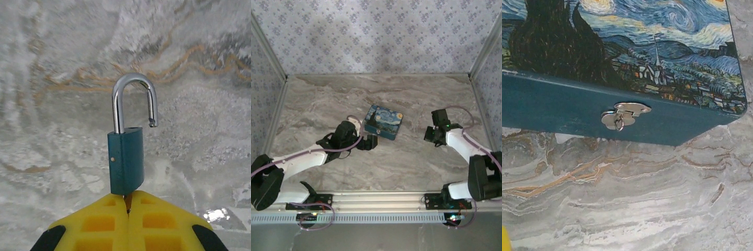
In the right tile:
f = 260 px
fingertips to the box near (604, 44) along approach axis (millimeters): 83
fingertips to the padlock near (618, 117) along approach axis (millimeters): 86
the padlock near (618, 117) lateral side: left
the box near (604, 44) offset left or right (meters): 0.02 left
